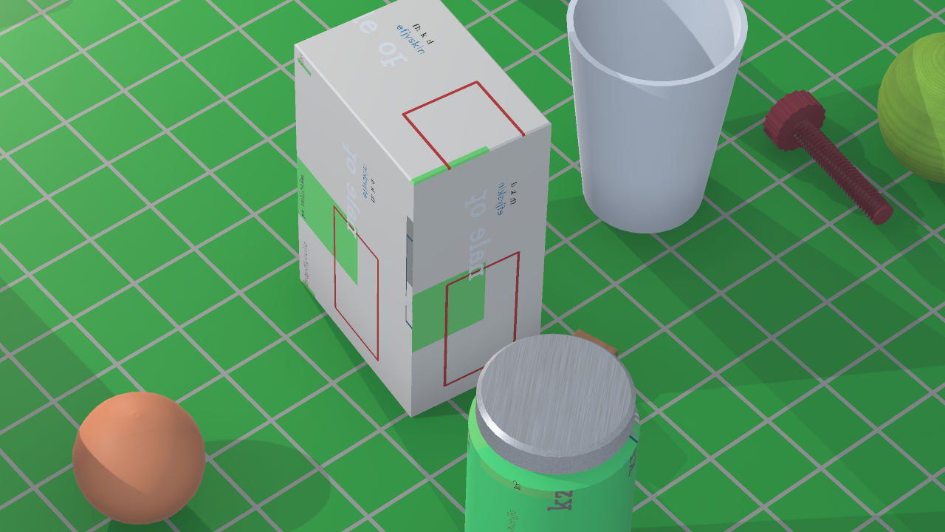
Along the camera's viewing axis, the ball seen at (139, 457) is 1.4 m out.
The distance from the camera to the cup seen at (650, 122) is 1.5 m.
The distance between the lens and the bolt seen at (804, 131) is 1.6 m.
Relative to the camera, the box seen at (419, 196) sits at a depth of 1.4 m.
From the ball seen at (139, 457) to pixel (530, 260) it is 0.2 m.
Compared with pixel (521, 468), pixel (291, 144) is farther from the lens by 0.3 m.
